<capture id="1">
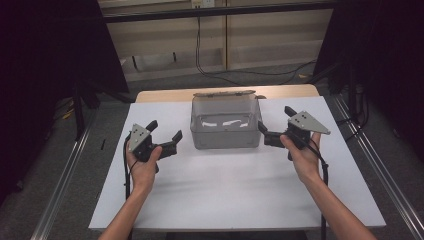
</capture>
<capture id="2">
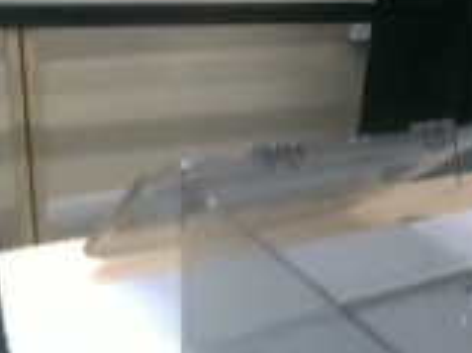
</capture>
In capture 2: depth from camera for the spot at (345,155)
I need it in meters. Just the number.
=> 0.333
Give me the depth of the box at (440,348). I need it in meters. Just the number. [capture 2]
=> 0.329
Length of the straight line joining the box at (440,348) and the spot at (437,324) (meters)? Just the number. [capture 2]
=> 0.024
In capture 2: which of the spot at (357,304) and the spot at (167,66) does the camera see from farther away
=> spot at (167,66)
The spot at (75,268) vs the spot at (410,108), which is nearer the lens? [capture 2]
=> spot at (75,268)
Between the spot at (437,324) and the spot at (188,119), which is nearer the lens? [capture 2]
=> spot at (437,324)
